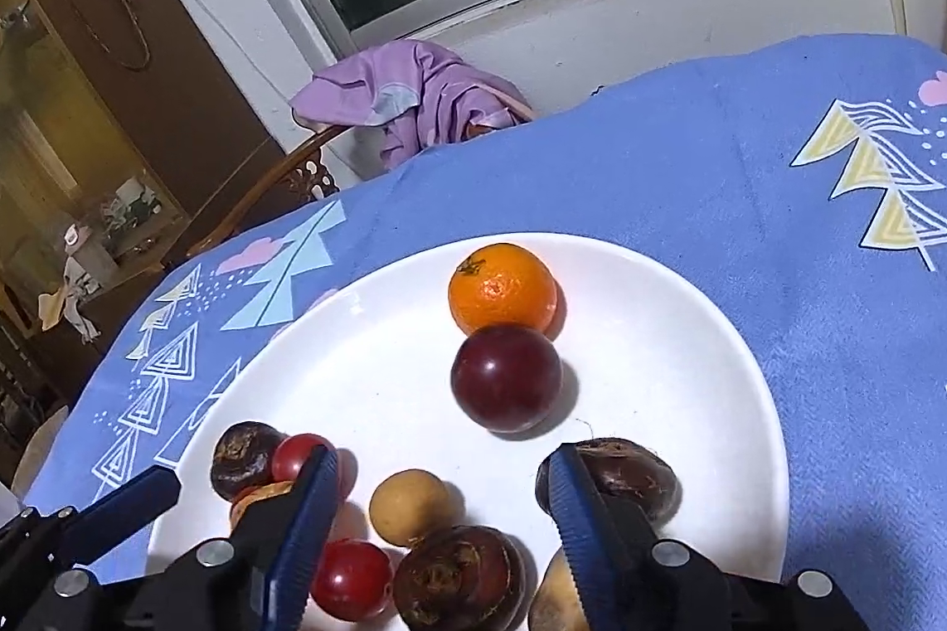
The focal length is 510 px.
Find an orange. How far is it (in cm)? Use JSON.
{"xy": [500, 283], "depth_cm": 20.3}
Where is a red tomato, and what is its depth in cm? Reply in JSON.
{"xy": [352, 579], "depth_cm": 15.0}
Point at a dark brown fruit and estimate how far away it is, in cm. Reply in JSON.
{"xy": [458, 586], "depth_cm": 13.4}
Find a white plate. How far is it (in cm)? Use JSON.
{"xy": [661, 373], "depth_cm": 17.0}
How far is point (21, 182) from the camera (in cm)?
113.2
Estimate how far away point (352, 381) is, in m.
0.26
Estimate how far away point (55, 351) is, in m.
1.33
